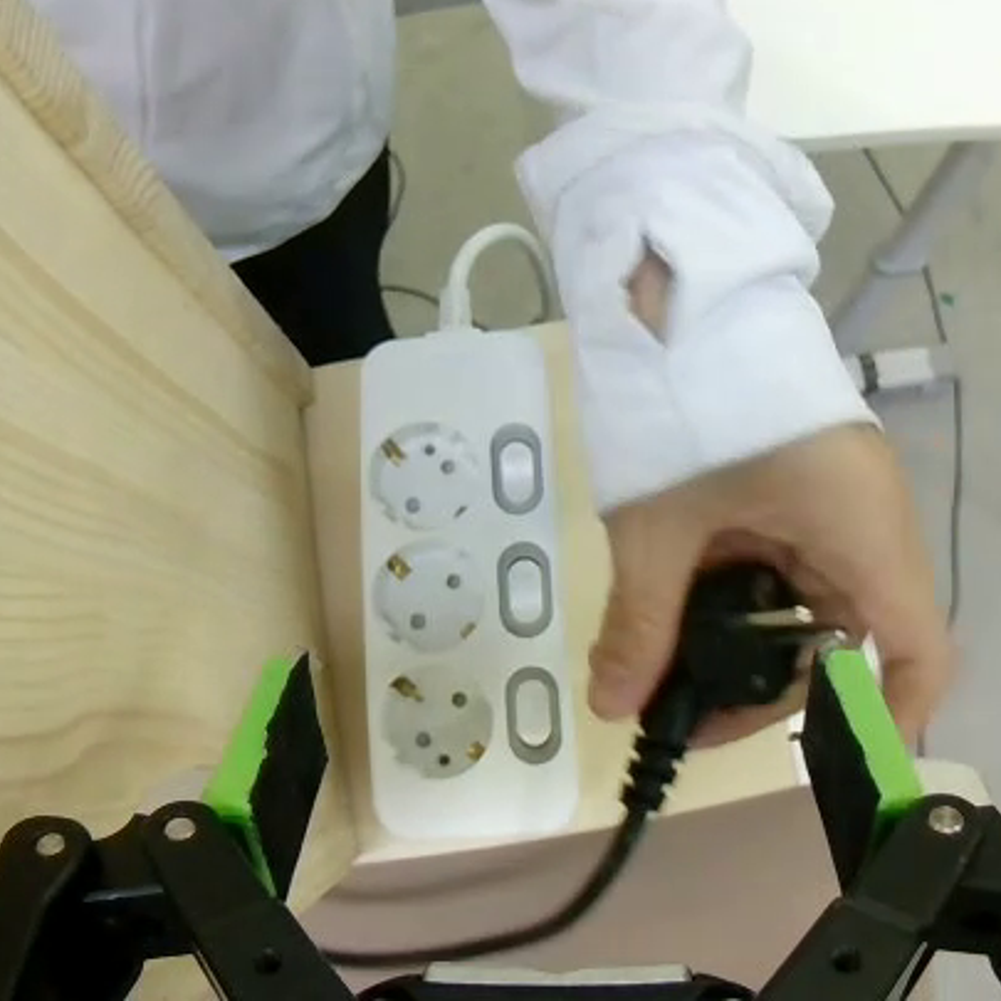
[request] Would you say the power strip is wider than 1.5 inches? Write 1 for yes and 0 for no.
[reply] 1
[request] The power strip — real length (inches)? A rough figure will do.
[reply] approx. 7 inches
